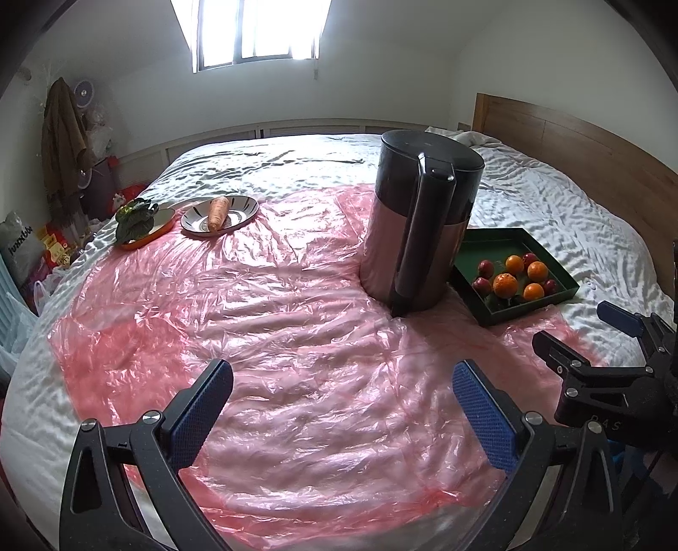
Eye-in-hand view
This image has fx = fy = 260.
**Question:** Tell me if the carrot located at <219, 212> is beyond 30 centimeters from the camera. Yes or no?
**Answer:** yes

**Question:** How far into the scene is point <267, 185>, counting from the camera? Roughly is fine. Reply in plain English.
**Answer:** As far as I can tell, point <267, 185> is 71 centimeters from the camera.

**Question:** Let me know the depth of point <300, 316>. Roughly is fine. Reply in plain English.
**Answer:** The photo places point <300, 316> at a depth of 33 centimeters.

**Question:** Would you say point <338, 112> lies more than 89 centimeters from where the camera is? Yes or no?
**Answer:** yes

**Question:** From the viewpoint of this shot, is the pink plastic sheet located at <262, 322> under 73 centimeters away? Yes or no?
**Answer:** yes

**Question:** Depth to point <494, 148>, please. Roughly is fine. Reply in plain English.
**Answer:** From the viewpoint of this photo, point <494, 148> is 109 centimeters away.

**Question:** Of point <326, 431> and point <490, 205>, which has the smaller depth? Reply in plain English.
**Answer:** Of point <326, 431> and point <490, 205>, nearest the camera position is point <326, 431>.

